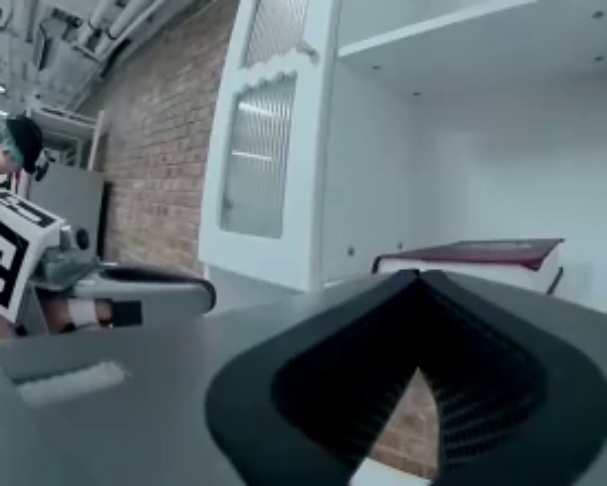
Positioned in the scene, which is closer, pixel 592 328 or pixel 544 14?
pixel 592 328

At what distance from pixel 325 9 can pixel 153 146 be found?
164.1cm

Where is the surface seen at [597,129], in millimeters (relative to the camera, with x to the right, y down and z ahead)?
(417, -136, 339)

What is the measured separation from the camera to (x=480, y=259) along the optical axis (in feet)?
0.86

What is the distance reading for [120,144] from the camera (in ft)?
7.80

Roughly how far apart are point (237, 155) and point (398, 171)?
27.2cm

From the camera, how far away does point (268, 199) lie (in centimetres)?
50.5

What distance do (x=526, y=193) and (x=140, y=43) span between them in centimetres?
303.8

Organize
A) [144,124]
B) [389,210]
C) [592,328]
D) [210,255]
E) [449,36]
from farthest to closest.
[144,124] → [210,255] → [389,210] → [449,36] → [592,328]

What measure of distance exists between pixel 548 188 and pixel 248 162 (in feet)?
1.56

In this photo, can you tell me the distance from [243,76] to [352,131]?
24.6cm

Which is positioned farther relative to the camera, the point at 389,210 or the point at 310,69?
the point at 389,210

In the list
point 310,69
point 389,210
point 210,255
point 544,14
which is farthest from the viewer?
point 210,255

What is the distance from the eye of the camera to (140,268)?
332 millimetres

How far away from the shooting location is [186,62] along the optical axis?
161.8 cm

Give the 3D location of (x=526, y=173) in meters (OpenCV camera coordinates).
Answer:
(0.337, -0.088, 0.432)

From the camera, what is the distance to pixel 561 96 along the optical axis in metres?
0.37

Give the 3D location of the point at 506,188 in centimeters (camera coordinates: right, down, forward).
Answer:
(31.4, -6.9, 46.1)

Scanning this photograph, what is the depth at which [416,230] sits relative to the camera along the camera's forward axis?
59.0cm

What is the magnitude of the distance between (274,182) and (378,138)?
0.17 metres

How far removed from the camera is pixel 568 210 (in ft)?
1.29

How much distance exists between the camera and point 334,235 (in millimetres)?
450

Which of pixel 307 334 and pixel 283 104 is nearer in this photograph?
pixel 307 334
